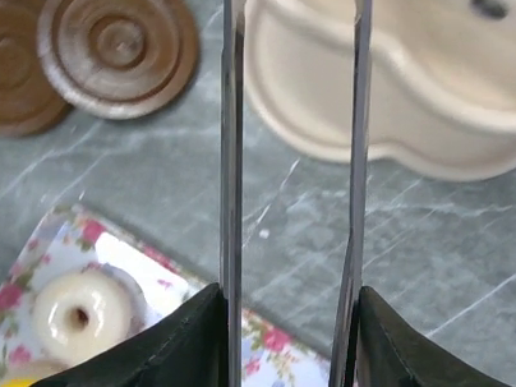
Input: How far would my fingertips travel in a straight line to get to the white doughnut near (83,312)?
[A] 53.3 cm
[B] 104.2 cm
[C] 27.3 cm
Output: [C]
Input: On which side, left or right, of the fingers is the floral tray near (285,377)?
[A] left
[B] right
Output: [A]
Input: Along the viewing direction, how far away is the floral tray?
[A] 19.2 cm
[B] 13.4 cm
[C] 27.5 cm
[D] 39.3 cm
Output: [D]
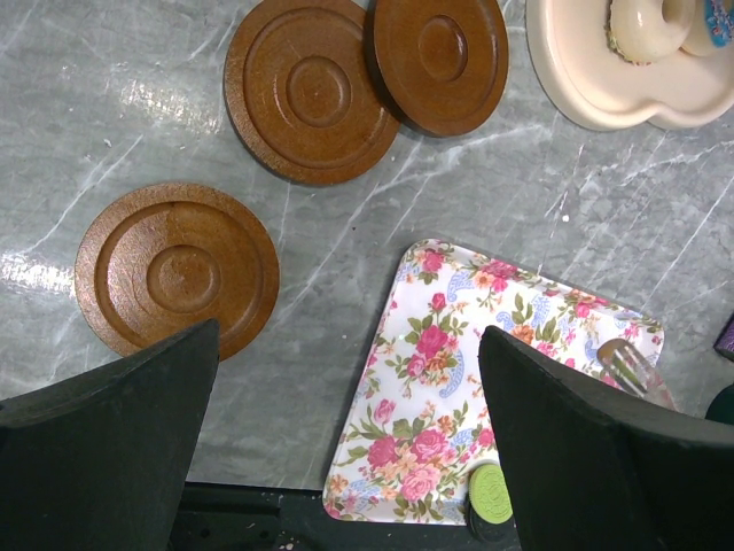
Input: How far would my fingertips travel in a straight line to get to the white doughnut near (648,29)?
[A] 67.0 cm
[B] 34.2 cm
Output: [B]
